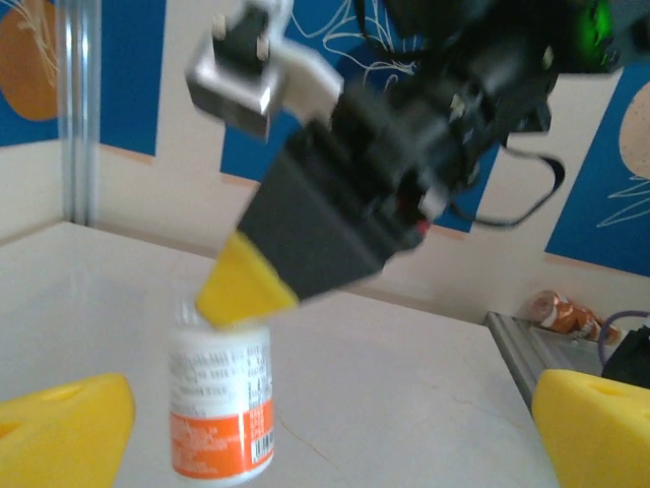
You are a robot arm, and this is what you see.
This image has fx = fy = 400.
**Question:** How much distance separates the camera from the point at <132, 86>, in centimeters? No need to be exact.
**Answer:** 63cm

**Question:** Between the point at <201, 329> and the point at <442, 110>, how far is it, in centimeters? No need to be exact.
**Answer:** 14cm

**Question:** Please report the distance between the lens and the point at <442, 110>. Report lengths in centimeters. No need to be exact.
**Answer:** 18cm

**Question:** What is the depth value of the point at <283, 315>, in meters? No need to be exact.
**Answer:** 0.54m

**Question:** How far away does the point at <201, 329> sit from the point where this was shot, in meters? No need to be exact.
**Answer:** 0.16m

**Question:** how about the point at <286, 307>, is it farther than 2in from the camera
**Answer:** Yes

